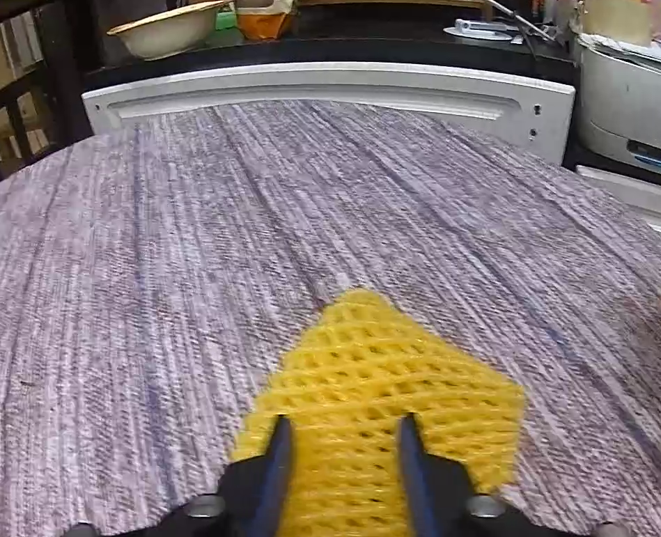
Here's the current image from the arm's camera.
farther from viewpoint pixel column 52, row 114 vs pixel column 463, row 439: pixel column 52, row 114
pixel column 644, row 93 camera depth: 37.3 centimeters
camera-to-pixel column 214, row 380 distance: 16.7 centimeters
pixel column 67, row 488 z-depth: 13.0 centimeters
